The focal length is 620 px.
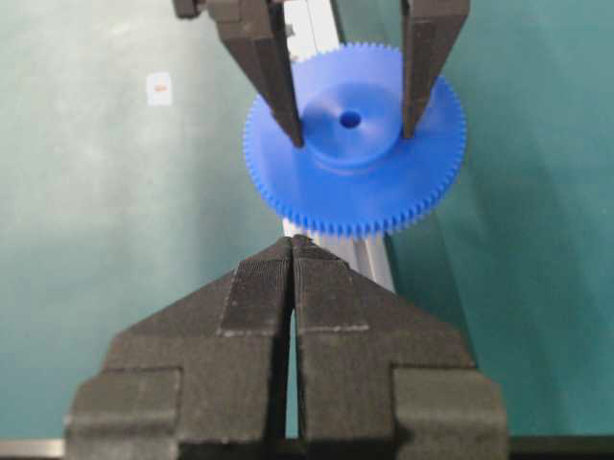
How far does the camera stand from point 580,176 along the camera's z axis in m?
0.422

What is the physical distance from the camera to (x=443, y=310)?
0.379 metres

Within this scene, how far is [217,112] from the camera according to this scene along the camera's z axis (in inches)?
18.19

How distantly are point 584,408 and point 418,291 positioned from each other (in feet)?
0.370

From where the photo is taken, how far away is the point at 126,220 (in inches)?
16.53

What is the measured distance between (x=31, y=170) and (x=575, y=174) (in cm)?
37.9

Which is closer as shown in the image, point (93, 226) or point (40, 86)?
point (93, 226)

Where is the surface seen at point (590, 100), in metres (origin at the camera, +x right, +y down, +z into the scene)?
(0.209, -0.102, 0.453)

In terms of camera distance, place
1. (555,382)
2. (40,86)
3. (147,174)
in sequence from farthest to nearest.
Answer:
1. (40,86)
2. (147,174)
3. (555,382)

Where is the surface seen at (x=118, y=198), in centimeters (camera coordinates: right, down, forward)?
(-12.7, -2.8, 42.9)

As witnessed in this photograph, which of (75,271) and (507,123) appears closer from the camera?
(75,271)

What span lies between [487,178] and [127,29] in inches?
12.22

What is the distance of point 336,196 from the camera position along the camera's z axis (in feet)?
0.853

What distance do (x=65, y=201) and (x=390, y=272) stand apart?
8.92 inches

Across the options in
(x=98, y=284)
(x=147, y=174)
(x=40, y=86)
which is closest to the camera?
(x=98, y=284)

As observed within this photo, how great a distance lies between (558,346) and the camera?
1.202ft

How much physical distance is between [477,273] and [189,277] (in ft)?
0.596

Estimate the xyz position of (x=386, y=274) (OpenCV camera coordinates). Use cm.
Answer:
(4.9, 2.1, 36.8)

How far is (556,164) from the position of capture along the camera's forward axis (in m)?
0.428

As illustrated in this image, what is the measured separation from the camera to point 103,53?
0.496 m

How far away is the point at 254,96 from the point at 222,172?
2.81 inches

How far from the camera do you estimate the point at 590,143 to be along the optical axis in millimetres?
435
